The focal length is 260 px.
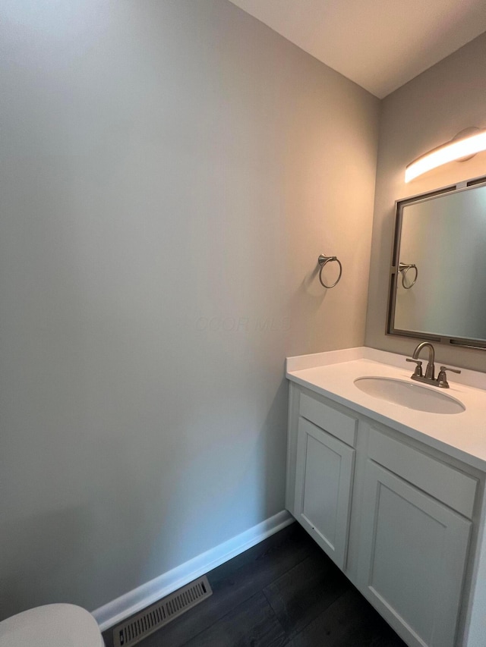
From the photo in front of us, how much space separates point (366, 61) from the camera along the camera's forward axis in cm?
129

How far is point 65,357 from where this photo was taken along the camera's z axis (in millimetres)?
885

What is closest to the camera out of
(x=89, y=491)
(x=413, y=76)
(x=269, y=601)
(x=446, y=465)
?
(x=446, y=465)

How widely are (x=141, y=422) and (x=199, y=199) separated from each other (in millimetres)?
920

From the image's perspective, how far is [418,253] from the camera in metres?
1.44

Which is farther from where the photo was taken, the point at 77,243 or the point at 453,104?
the point at 453,104

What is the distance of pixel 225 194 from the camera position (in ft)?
3.66

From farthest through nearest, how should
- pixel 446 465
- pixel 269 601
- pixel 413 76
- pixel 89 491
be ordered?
1. pixel 413 76
2. pixel 269 601
3. pixel 89 491
4. pixel 446 465

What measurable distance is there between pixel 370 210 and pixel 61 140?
5.13 feet

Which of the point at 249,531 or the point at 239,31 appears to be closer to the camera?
the point at 239,31

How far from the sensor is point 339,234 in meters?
1.50

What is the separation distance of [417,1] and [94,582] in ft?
8.45

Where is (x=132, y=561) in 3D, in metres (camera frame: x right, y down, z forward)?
(-0.46, 0.98, 1.09)

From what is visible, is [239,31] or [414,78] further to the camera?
[414,78]

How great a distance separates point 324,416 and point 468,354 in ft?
2.48

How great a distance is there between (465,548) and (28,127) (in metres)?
1.75

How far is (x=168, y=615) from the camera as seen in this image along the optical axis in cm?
109

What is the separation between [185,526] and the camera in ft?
3.91

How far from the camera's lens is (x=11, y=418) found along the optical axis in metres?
0.83

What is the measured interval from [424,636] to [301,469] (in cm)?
64

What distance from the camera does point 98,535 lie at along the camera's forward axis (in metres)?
1.00

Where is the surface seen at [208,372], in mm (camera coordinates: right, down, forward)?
(-153, 216, 1170)

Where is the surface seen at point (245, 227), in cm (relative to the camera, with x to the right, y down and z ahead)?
(1, -43, 118)
